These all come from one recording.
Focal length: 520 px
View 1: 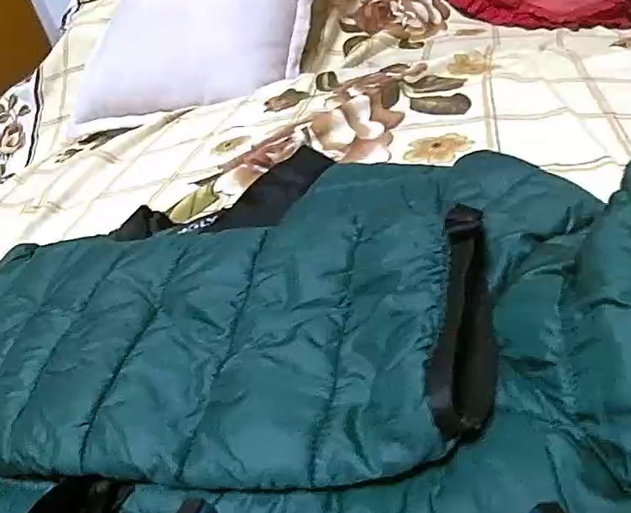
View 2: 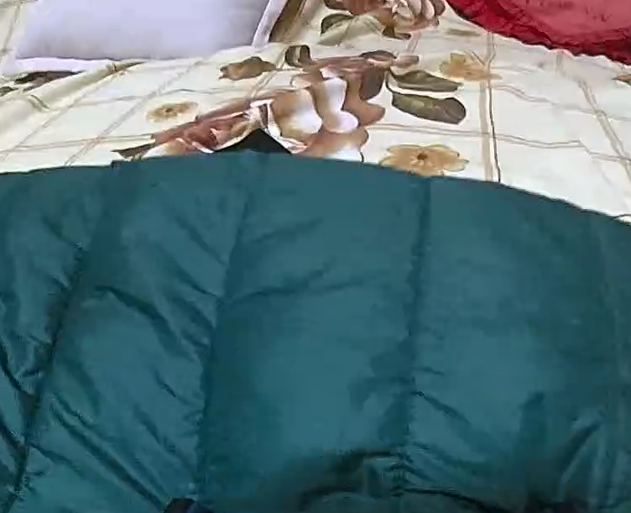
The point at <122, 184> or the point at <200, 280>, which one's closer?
point at <200, 280>
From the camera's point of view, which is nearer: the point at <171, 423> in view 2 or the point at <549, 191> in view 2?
point at <171, 423> in view 2
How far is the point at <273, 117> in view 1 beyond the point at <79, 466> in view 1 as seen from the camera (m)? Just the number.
0.373
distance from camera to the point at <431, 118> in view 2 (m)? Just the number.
0.369
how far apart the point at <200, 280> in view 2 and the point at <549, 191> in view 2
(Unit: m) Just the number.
0.230
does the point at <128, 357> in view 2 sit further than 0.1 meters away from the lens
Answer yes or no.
Yes.
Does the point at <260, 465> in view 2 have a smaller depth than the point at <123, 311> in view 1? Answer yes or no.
Yes.
